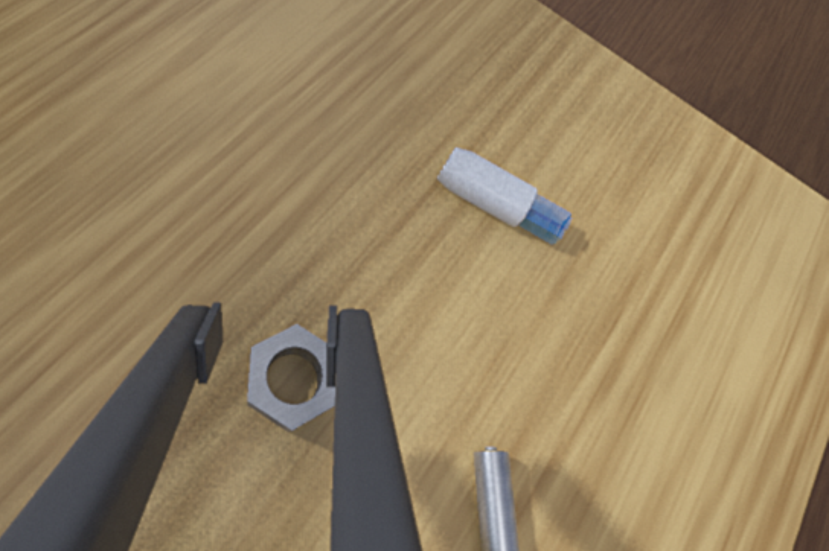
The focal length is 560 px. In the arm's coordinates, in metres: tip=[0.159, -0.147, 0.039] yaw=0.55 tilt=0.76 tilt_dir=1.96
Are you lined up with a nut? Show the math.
Nut: pixel (297, 347)
Going straight down, the gripper lands at: (267, 362)
Error right in the picture ≈ 0.009 m
Error up in the picture ≈ 0.005 m
Picture right, in the arm's axes = (cos(yaw), sin(yaw)) = (cos(0.55), sin(0.55)) = (0.853, 0.523)
Picture up, in the arm's axes = (-sin(yaw), cos(yaw)) = (-0.523, 0.853)
Move = error right * picture right + error up * picture up = 0.009 * (0.853, 0.523) + 0.005 * (-0.523, 0.853) = (0.005, 0.009) m
Goal = tip + move = (0.159, -0.147) + (0.005, 0.009) = (0.164, -0.138) m
Distance to move = sqrt(0.005^2 + 0.009^2) = 0.010 m
Lined up (within 0.02 m)? 0.010 < 0.02, so yes
